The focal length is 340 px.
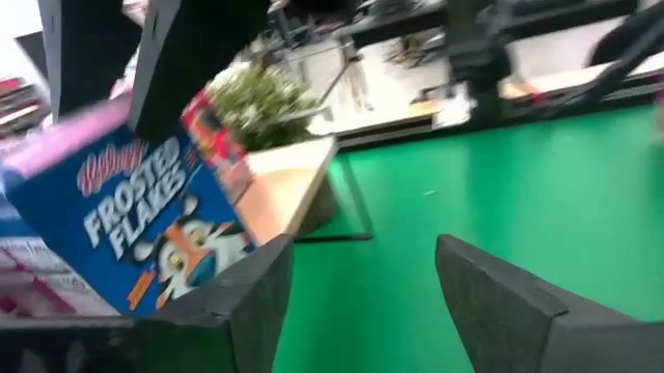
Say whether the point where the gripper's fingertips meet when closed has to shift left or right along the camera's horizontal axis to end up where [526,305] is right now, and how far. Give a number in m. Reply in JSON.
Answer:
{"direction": "right", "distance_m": 0.026}

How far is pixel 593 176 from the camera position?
386 mm

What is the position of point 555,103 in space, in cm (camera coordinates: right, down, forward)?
(33.3, -13.1, 50.2)

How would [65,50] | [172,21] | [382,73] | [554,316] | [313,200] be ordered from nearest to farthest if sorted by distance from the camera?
1. [554,316]
2. [172,21]
3. [65,50]
4. [313,200]
5. [382,73]

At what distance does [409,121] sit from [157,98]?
1.797 ft

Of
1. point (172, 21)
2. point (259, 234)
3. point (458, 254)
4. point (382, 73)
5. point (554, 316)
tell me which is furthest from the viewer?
point (382, 73)

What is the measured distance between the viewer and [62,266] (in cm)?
11.7

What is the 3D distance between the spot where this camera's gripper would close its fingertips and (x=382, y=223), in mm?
340

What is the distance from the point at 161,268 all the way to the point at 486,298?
0.13m

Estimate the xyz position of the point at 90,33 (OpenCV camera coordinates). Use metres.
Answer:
(-0.113, -0.072, 0.154)

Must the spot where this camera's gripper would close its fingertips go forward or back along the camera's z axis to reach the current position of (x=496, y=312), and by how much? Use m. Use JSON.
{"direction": "back", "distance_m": 0.036}

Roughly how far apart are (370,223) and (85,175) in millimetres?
364

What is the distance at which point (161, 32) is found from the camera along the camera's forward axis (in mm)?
125

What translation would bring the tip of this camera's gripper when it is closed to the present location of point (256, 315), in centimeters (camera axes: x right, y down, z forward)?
(-2.7, 0.8, -3.8)

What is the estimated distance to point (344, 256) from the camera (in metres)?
0.42

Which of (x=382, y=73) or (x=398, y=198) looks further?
(x=382, y=73)

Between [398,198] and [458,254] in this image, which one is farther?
[398,198]

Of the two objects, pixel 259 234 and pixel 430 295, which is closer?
pixel 259 234

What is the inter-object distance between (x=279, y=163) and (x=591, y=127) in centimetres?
43.1

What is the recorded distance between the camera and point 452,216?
411 mm

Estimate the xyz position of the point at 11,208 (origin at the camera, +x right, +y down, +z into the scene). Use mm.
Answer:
(-100, 6, 104)

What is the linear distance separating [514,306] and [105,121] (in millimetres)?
146

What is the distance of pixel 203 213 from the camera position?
163 millimetres

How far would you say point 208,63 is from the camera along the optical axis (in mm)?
147

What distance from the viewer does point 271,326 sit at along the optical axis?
8.3 centimetres

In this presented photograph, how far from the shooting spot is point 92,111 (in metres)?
0.13

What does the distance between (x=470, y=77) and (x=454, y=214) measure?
23.4 centimetres
